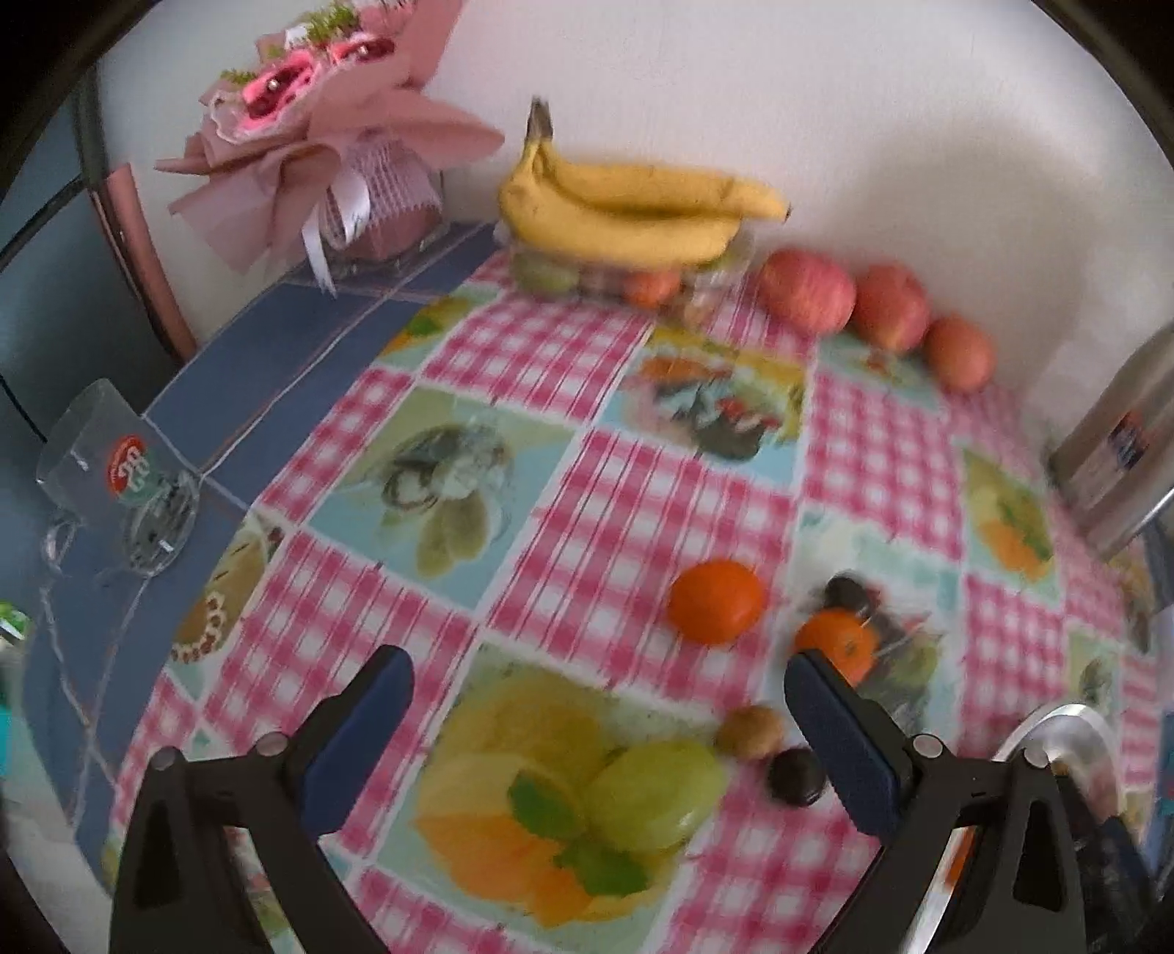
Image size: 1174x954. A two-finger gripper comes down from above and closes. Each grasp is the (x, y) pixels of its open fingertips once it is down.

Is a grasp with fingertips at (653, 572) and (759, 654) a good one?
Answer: Yes

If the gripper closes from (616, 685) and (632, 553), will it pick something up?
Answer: No

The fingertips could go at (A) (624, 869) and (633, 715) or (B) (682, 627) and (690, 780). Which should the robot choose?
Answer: A

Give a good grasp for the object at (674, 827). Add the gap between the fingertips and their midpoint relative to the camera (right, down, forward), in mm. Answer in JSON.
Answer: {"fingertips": [[606, 866], [694, 718]], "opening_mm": 70, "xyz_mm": [22, 106, 148]}

